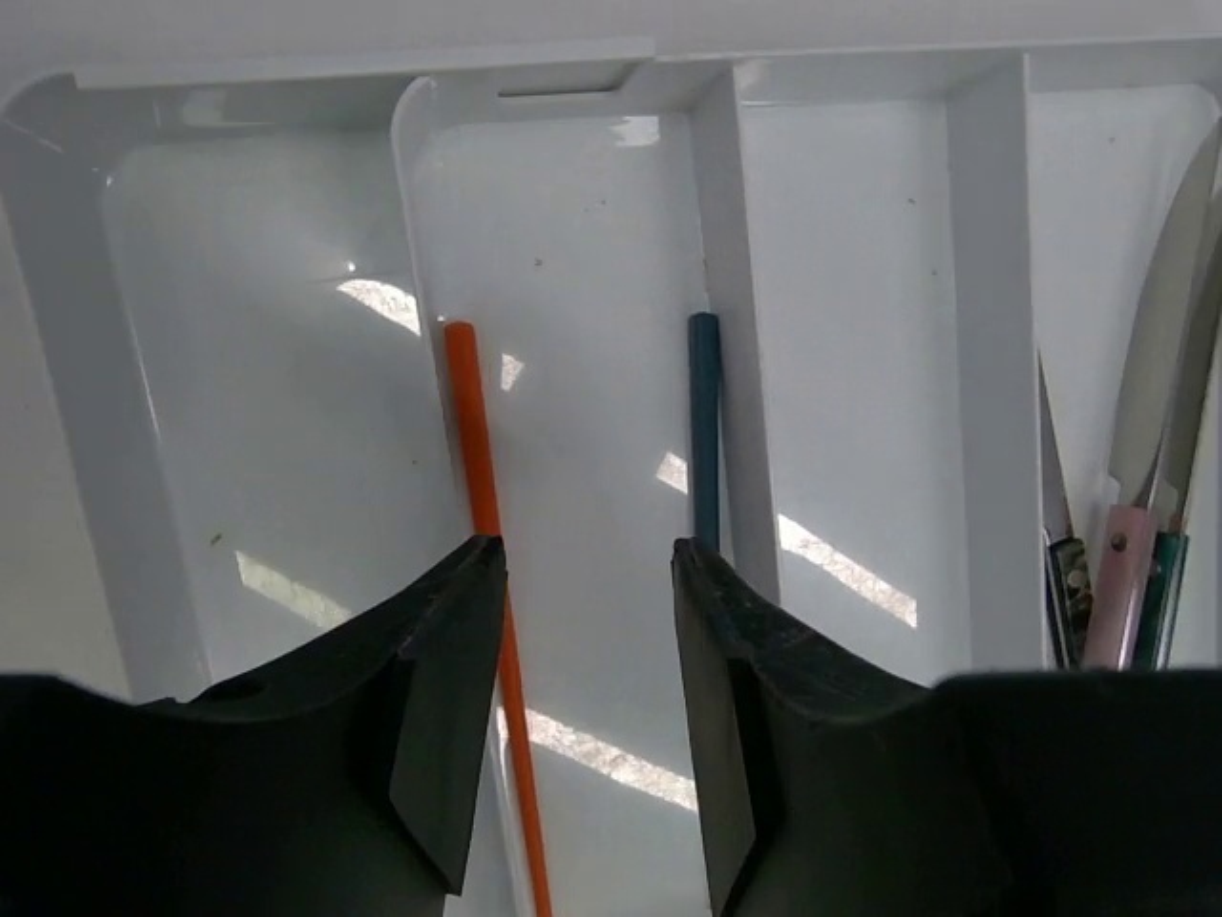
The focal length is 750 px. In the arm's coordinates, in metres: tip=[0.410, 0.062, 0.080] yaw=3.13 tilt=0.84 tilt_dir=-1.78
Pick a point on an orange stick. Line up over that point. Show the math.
Orange stick: pixel (461, 333)
Going straight down, the gripper lands at: (548, 510)
Offset right in the picture ≈ -0.024 m
Offset up in the picture ≈ 0.049 m
Picture right, in the arm's axes = (cos(yaw), sin(yaw)) = (cos(3.13), sin(3.13)) = (-1.000, 0.012)
Picture up, in the arm's axes = (-sin(yaw), cos(yaw)) = (-0.012, -1.000)
Move = offset right × picture right + offset up × picture up = -0.024 × (-1.000, 0.012) + 0.049 × (-0.012, -1.000) = (0.023, -0.049) m
Goal = tip + move = (0.410, 0.062) + (0.023, -0.049) = (0.433, 0.013) m
Distance to move = √(0.023² + (-0.049)²) = 0.054 m
Lined up before the move (within 0.02 m)? 0.054 ≥ 0.02, so no
